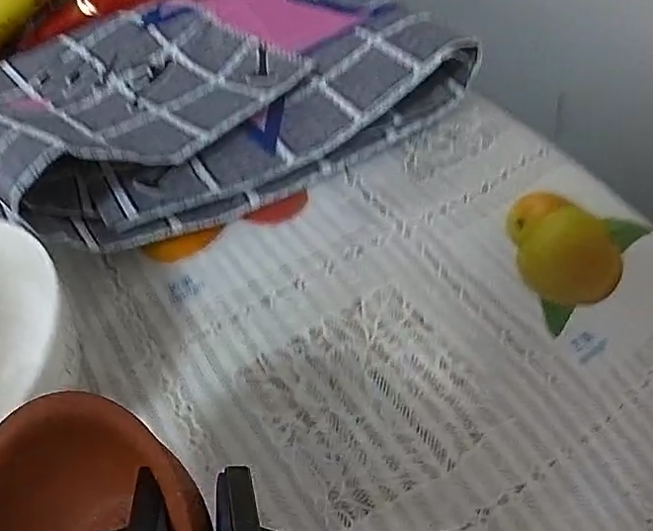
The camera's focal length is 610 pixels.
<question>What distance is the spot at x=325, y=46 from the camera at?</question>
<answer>32.5 cm</answer>
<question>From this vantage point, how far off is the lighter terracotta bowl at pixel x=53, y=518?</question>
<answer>11.0 cm</answer>
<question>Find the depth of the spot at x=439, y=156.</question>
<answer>30.7 cm</answer>
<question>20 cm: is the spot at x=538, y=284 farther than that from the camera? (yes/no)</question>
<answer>yes</answer>
